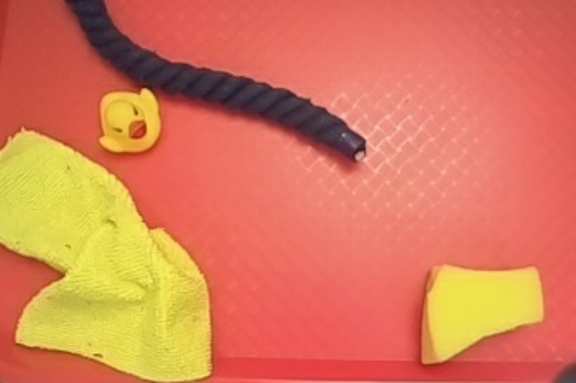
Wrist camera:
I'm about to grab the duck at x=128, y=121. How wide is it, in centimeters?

about 3.0cm

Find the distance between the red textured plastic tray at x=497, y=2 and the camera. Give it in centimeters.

about 30.7cm

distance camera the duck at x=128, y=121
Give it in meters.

about 0.281m

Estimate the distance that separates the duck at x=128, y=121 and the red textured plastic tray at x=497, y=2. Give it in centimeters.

about 20.6cm

